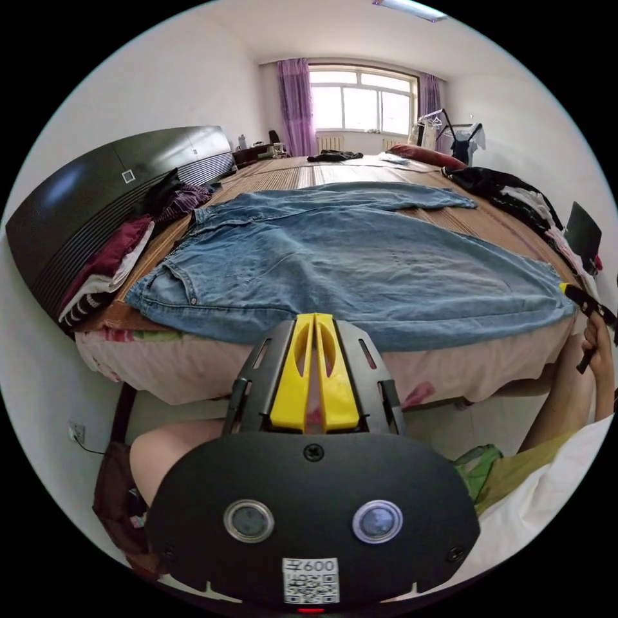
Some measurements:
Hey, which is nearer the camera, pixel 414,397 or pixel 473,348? pixel 473,348
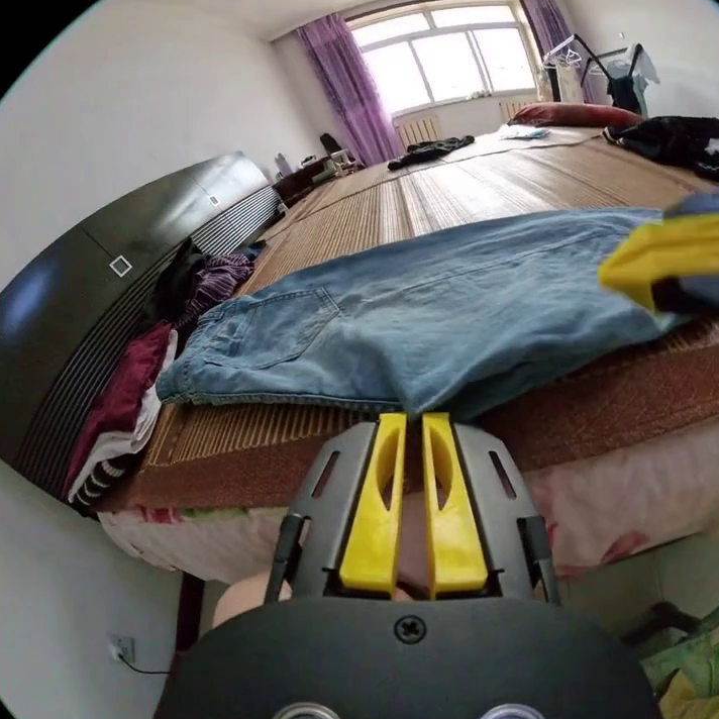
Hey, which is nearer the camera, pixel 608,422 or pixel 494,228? pixel 608,422
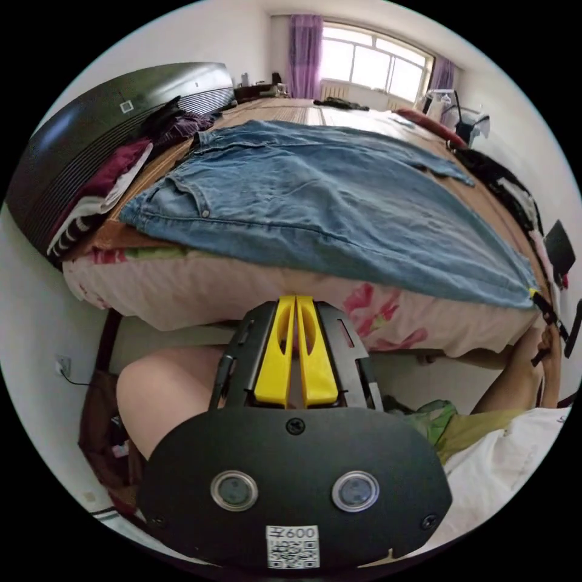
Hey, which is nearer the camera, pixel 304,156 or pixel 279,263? pixel 279,263
